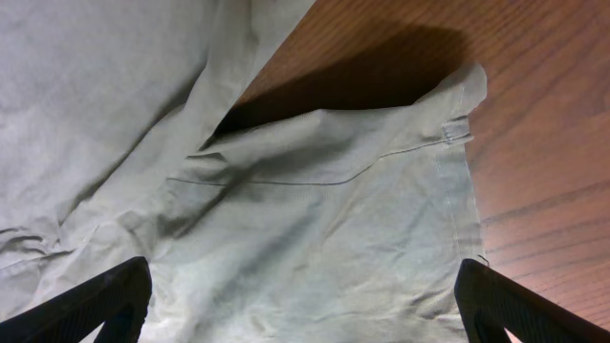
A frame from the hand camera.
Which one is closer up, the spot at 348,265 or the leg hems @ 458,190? The leg hems @ 458,190
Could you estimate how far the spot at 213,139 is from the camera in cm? ~21.5 centimetres
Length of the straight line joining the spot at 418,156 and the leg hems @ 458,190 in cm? ~3.5 centimetres
